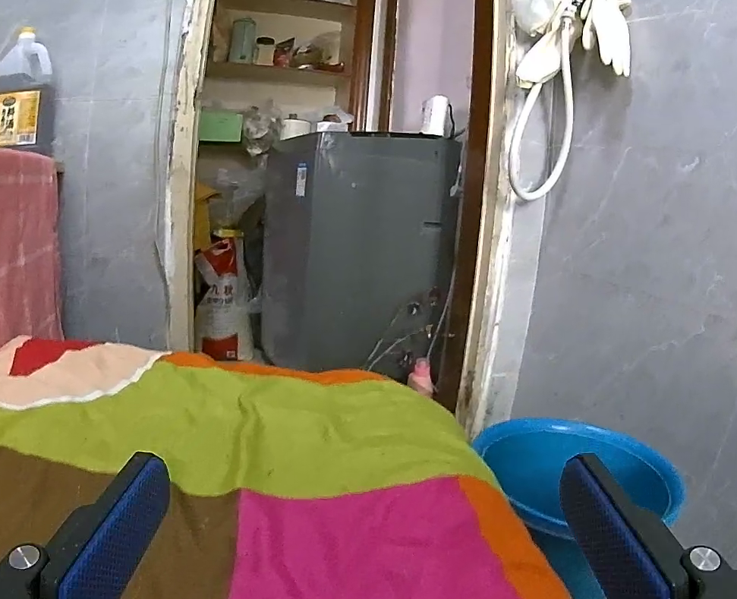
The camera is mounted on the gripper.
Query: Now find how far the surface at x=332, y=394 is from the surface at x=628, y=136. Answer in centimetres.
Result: 80.4 centimetres.
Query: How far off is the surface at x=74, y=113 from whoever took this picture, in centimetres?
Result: 66.4 centimetres.
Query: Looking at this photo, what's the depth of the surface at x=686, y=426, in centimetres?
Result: 70.0 centimetres.
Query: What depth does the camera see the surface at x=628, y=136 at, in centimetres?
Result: 82.4 centimetres.
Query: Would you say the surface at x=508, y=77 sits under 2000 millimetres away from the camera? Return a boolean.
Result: True
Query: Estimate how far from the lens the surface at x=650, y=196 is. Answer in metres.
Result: 0.788 metres.
